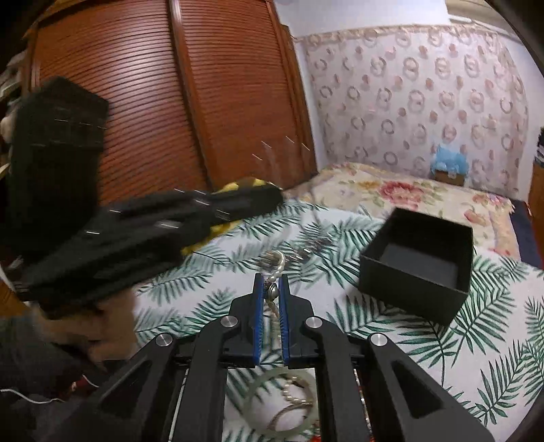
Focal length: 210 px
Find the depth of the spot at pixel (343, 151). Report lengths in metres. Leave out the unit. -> 2.091
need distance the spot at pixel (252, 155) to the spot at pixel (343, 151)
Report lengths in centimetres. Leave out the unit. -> 144.1
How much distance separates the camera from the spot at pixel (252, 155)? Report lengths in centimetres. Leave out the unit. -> 105.8
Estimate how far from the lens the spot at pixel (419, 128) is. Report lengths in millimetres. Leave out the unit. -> 1385
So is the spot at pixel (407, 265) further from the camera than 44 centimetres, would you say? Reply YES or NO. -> NO
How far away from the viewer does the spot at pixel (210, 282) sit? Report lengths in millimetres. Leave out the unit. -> 310
